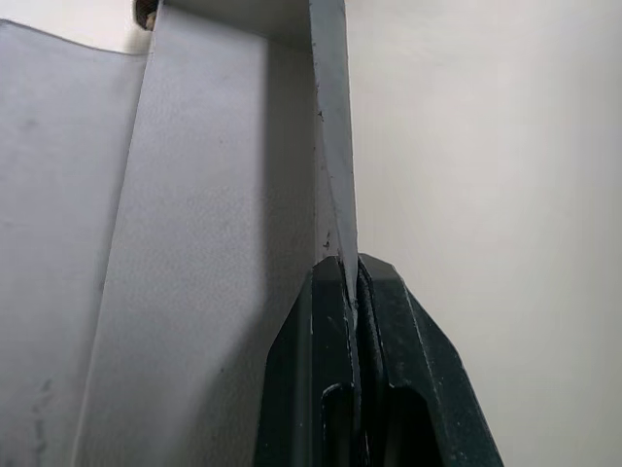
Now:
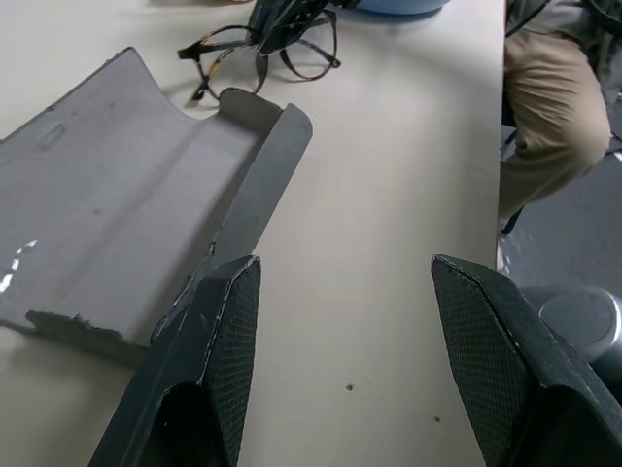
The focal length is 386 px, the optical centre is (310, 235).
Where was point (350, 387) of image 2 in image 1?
out of view
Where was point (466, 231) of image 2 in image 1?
out of view
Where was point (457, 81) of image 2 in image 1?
out of view
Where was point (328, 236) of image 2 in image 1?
[466, 259]
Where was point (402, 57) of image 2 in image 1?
out of view
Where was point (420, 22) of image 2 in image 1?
out of view
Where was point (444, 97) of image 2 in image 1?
out of view
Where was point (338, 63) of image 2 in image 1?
out of view
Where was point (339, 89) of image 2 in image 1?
out of view
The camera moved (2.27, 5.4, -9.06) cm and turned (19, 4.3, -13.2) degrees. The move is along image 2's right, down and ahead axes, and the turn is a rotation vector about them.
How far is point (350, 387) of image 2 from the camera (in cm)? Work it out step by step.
Match in image 1: out of view, so can't triangulate
Estimated depth ~ 15.3 cm
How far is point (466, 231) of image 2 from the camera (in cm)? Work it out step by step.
Match in image 1: out of view, so can't triangulate
Estimated depth ~ 21.7 cm
